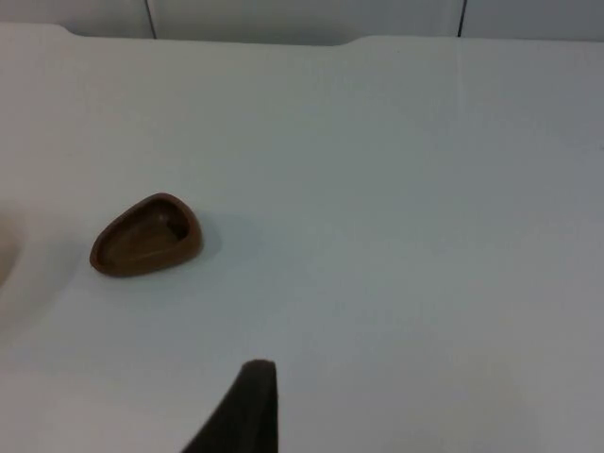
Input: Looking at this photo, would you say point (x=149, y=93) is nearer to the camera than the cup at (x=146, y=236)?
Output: No
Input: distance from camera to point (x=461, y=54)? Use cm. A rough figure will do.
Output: Roughly 71 cm
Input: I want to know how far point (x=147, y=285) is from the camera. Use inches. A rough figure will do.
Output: Roughly 19 in
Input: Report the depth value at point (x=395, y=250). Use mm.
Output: Roughly 505 mm
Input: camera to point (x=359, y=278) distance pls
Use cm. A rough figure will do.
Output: Roughly 49 cm
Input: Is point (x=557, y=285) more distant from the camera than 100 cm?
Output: No
